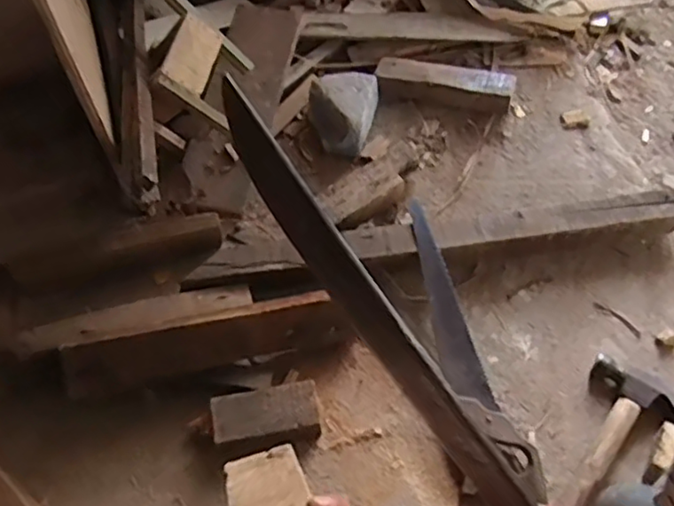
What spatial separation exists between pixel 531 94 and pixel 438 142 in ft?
0.661

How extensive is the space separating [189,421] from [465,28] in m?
0.819

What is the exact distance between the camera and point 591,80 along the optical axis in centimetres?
113.5

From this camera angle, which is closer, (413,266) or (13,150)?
(413,266)

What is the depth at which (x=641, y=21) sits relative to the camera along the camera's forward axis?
4.071ft

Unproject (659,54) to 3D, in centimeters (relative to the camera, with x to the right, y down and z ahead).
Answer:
(61.9, -38.0, 120.6)

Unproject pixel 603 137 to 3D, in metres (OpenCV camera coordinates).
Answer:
(0.444, -0.193, 1.046)

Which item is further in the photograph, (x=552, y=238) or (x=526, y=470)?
(x=552, y=238)

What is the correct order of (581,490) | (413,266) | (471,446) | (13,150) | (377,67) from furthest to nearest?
(377,67), (13,150), (413,266), (581,490), (471,446)

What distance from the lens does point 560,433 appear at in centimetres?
77.9

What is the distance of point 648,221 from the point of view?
888 millimetres

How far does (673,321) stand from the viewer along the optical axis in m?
0.856

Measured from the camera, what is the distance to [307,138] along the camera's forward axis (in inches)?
41.31

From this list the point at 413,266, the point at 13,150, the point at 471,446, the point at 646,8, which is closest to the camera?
the point at 471,446

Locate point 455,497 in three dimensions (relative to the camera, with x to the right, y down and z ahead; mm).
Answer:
(138, 284, 731)

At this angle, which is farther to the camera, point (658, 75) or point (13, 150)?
point (658, 75)

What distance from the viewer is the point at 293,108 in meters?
1.069

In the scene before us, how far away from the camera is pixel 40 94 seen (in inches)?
42.50

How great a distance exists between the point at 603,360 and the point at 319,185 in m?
0.490

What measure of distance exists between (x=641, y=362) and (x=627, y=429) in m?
0.116

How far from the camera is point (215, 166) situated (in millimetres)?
990

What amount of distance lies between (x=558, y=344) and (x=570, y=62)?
571 millimetres

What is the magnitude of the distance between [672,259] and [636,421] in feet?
0.917
